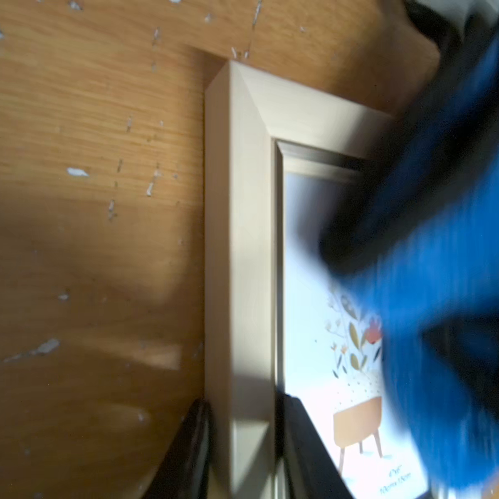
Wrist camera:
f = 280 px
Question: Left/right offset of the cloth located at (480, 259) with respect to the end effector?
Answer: Right 8.3 cm.

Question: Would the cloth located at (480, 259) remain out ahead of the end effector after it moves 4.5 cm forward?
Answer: No.

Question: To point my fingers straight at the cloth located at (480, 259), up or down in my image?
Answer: Up.

